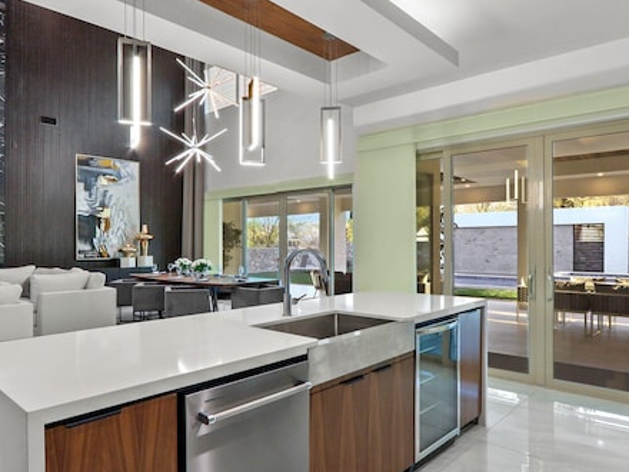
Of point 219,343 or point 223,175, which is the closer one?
point 219,343

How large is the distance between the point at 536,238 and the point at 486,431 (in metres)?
1.94

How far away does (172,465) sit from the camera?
1392mm

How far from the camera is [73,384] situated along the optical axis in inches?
51.1

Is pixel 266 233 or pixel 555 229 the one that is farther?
pixel 266 233

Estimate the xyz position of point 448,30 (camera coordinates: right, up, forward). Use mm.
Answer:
(980, 1512, 3559)

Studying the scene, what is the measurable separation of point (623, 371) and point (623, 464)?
1.54 metres

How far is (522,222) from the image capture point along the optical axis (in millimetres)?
4619

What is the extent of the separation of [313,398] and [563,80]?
3.42 meters

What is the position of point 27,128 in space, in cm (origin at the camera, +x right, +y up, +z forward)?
(-464, 174, 747)

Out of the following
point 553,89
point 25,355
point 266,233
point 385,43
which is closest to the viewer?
point 25,355

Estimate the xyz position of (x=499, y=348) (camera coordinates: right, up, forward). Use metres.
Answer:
(1.86, -1.13, 4.89)

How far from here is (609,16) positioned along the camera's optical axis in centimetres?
333

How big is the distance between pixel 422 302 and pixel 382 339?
3.11 ft

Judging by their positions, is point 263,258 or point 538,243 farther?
point 263,258

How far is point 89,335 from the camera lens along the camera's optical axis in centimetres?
196

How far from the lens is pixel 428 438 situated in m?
2.73

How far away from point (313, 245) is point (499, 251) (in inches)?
126

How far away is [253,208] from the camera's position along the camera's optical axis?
8.46 meters

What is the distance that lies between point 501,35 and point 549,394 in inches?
118

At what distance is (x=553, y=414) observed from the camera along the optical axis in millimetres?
3739

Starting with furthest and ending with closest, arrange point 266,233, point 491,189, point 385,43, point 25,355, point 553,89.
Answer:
point 266,233 → point 491,189 → point 553,89 → point 385,43 → point 25,355

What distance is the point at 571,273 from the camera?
434 centimetres
